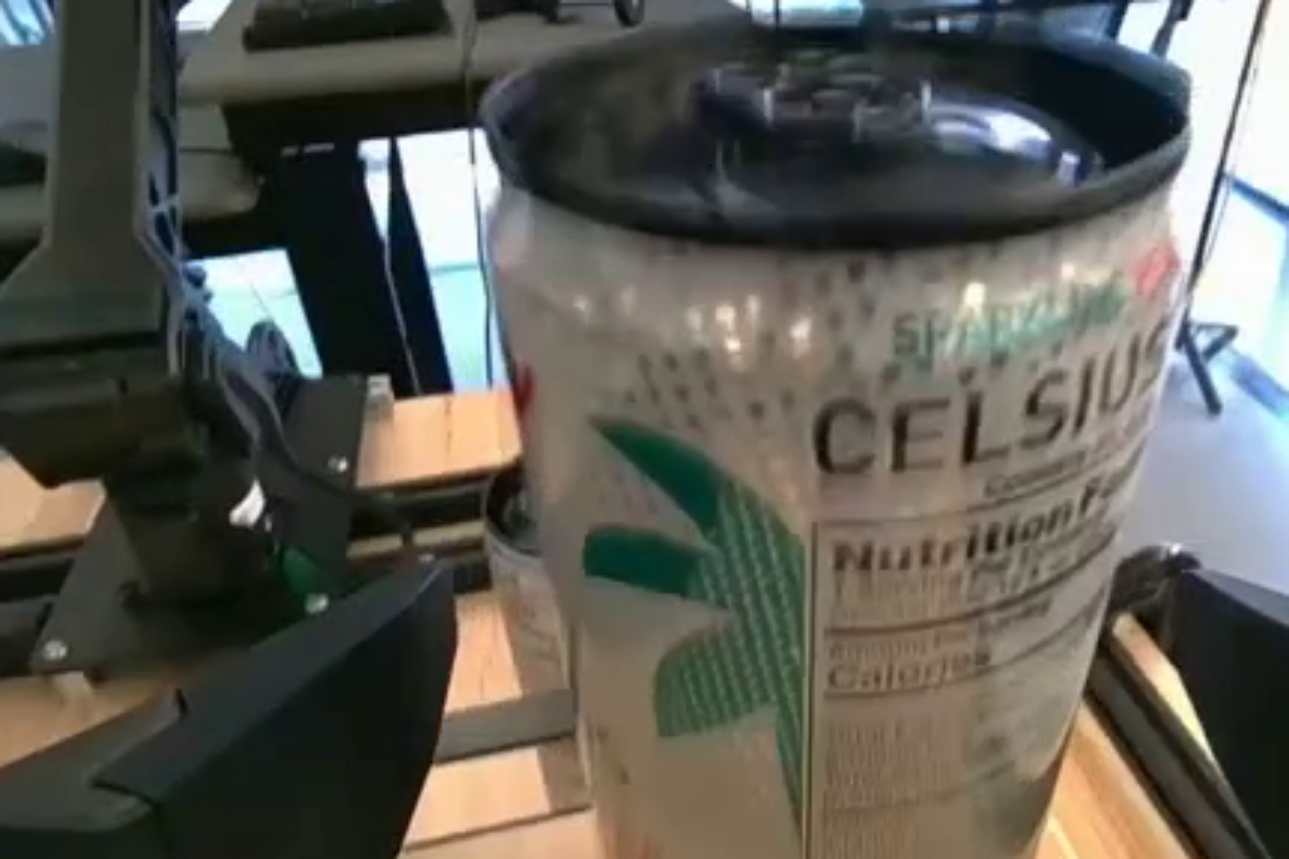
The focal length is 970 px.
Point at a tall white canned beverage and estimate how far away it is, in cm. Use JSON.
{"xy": [819, 502], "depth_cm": 6.7}
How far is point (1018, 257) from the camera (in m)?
0.06
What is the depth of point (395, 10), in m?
0.77
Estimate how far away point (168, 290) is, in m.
0.38
